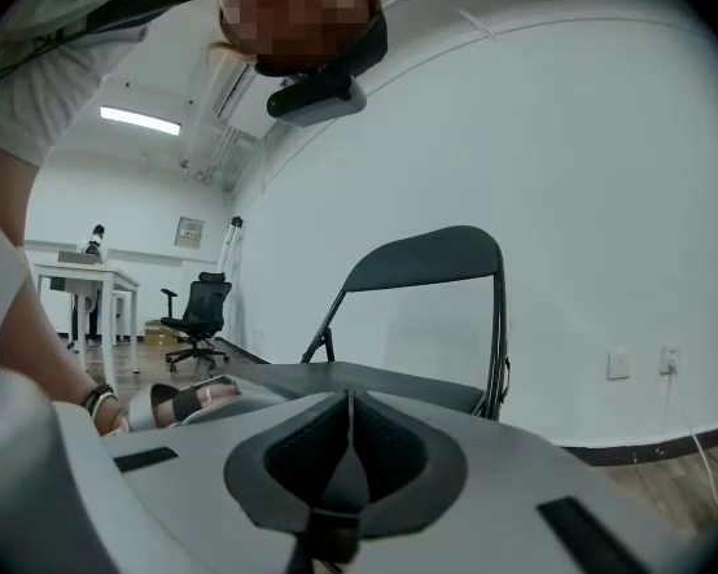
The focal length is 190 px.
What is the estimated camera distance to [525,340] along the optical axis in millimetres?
547

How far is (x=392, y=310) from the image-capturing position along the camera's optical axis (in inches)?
35.26

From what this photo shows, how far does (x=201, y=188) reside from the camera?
302.4 cm

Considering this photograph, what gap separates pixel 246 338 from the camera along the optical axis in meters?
2.125

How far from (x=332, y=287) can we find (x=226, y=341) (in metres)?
2.698

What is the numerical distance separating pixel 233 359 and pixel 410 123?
2.712 metres

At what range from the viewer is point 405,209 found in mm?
920

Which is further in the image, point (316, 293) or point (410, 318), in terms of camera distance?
point (316, 293)

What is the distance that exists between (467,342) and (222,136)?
12.813ft

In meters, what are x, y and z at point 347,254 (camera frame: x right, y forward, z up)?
(-0.064, 1.141, 0.191)

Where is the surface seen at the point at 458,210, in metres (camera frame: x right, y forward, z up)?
(0.416, 0.750, 0.320)

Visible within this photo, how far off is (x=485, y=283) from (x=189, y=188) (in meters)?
4.763

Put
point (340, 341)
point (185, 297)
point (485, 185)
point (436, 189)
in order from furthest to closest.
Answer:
point (185, 297), point (340, 341), point (436, 189), point (485, 185)

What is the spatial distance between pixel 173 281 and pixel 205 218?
4.475 feet

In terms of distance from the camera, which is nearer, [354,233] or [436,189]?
[436,189]

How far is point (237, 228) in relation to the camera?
8.731ft

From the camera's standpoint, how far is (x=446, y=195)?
78.9cm

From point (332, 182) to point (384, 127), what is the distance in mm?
508

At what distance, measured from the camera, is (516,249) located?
59.6 centimetres

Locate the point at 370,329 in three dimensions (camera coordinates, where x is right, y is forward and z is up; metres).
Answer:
(0.056, 0.965, -0.214)

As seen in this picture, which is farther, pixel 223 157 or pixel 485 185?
pixel 223 157

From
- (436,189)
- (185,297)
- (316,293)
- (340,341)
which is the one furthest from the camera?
(185,297)

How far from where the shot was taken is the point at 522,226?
1.914 feet
